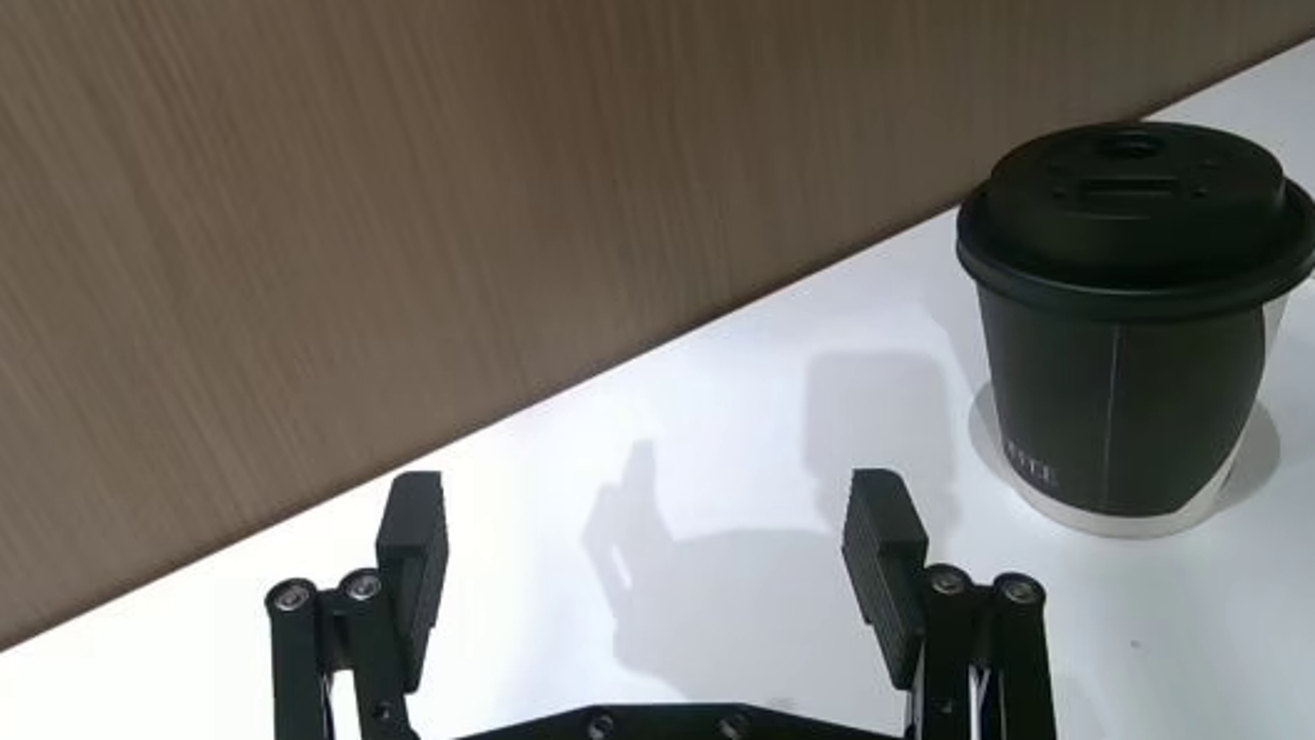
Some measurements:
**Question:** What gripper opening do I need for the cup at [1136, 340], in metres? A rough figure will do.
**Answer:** 0.09 m.

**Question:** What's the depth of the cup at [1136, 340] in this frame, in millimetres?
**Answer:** 244 mm.

